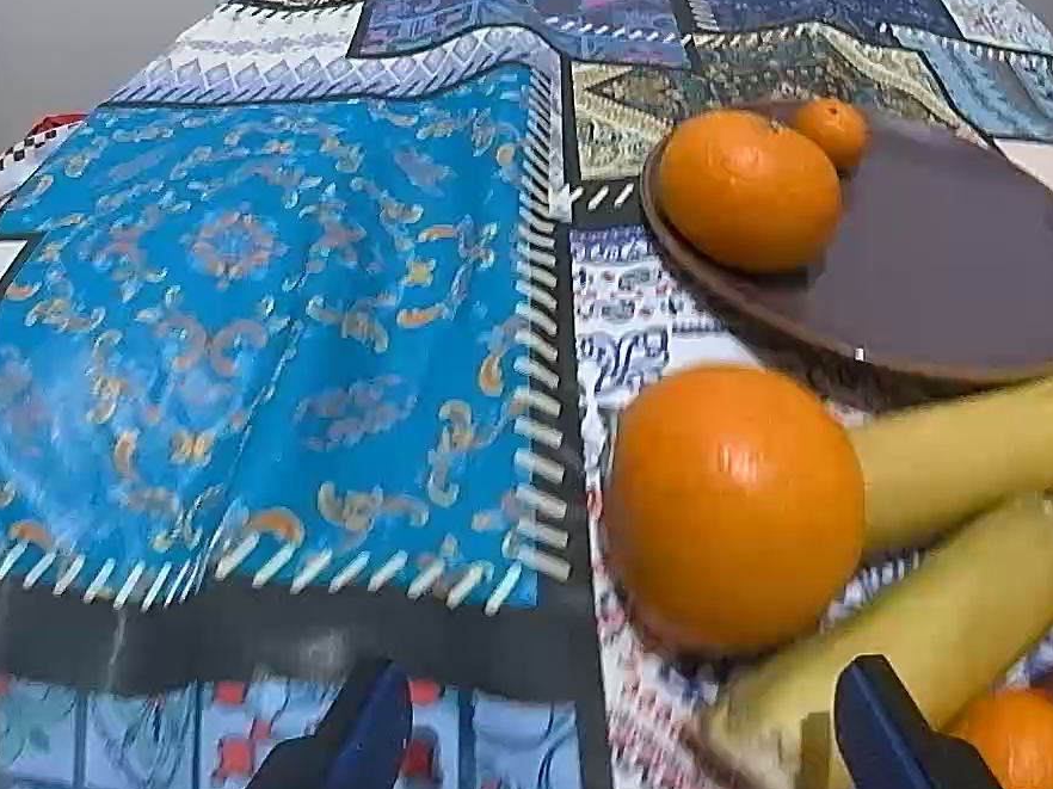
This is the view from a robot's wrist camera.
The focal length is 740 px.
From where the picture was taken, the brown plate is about 263 millimeters away.
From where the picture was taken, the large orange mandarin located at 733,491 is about 144 millimeters away.
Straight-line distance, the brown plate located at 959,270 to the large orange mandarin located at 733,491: 183 millimeters.
